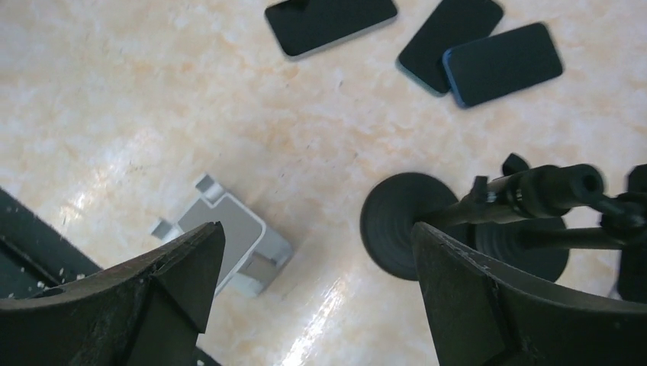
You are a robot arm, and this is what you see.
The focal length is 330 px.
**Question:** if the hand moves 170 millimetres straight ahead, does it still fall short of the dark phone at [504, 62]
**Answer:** Yes.

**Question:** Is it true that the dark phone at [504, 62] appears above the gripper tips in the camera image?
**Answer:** Yes.

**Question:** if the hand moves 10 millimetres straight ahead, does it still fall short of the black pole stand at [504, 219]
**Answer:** Yes.

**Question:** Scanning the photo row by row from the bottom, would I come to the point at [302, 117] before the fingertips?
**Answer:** No.

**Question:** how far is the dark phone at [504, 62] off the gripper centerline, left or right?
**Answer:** 215 millimetres right, more or less.

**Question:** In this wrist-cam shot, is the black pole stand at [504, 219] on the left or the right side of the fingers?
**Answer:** Confirmed: right.

